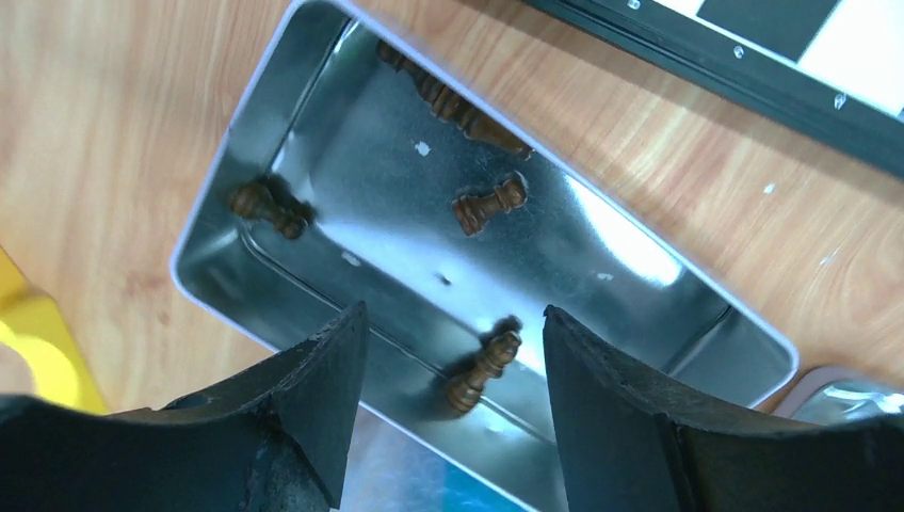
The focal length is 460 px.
> How far is it from the fingertips to the black-and-white checkered board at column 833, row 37 (millimeters)?
140
> What is the depth value of the metal tray at column 334, row 132 (millimeters)?
182
> Is the metal tray at column 334, row 132 to the gripper's left or to its right?
left
